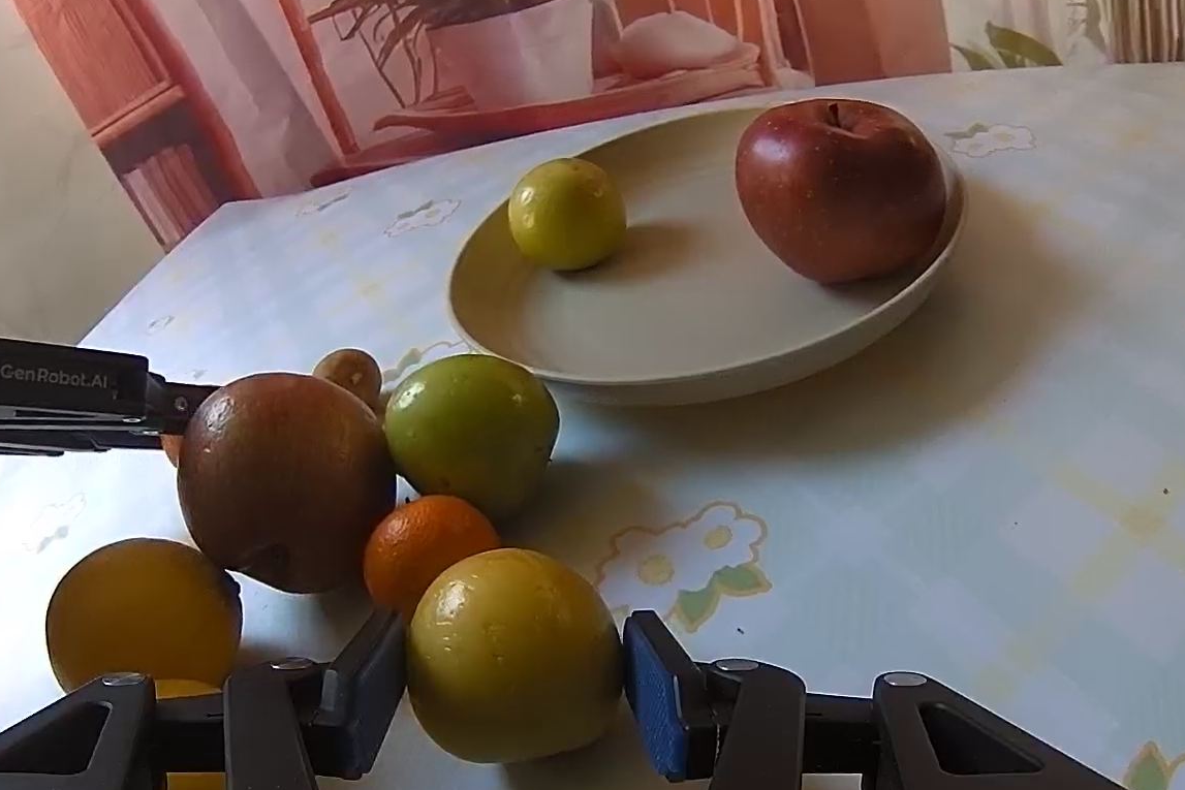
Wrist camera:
(1) Suppose a laser rangefinder on the camera measures both. Which reflection returns later, the yellow-green fruit @ (512,643) or the red apple?
Solution: the red apple
(2) Suppose a robot must pull the red apple, not push it, so it lines up with the image centre. Which side of the red apple should the gripper hold, left or right?
Solution: left
(3) Would the yellow-green fruit @ (512,643) need a longer hook than the red apple to pull it in to the camera?
Solution: no
(4) Would panning the wrist camera slightly left bring the red apple nearer the image centre?
Solution: no
